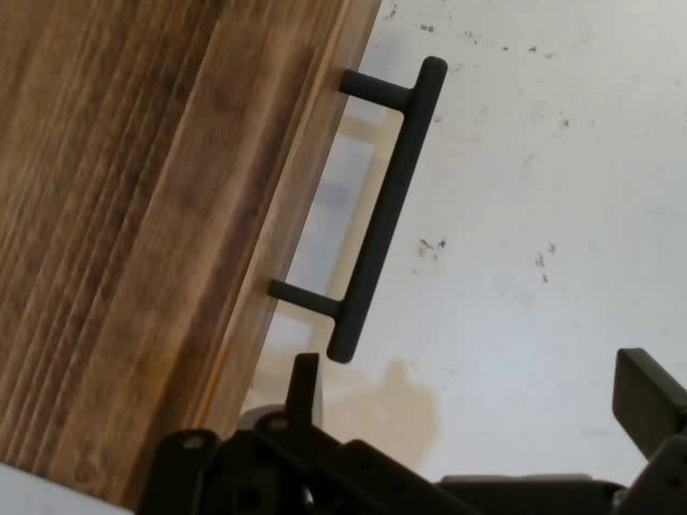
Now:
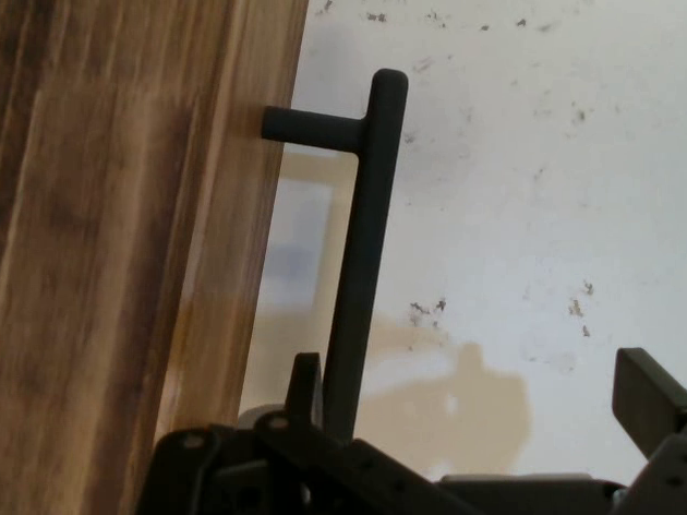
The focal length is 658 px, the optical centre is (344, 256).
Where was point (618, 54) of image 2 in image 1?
[600, 83]
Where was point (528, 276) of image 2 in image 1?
[509, 233]
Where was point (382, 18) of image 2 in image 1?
[431, 29]
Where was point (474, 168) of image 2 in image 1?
[482, 148]
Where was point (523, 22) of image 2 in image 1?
[534, 49]
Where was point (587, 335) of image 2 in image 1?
[545, 281]
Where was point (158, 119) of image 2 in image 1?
[292, 51]
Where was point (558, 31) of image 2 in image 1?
[559, 59]
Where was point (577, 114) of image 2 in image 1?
[563, 122]
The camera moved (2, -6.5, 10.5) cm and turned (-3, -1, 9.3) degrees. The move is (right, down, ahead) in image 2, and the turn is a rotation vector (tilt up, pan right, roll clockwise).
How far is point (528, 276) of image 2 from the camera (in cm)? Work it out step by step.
Same point in image 1: (509, 233)
Lens distortion: small
Corrected for the turn = (509, 233) rotated by (3, 1, -9.3) degrees = (513, 171)
Shift in y = 171 - 276 = -105 px
Pixels from centre = 171 - 256 = -85 px
Depth = (focal length · move down - pixels from centre · move ahead) / shift = (658 · (-6.5) - (-85) · 10.5) / (-105) = (-4277 - (-892.5)) / (-105) = -3384.5 / (-105) = 32.2 cm
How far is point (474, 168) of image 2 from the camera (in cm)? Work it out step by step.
Same point in image 1: (482, 148)
Lens distortion: small
Corrected for the turn = (482, 148) rotated by (3, 1, -9.3) degrees = (473, 90)
Shift in y = 90 - 168 = -78 px
Pixels from centre = 90 - 256 = -166 px
Depth = (focal length · move down - pixels from centre · move ahead) / shift = (658 · (-6.5) - (-166) · 10.5) / (-78) = (-4277 - (-1743)) / (-78) = -2534 / (-78) = 32.5 cm
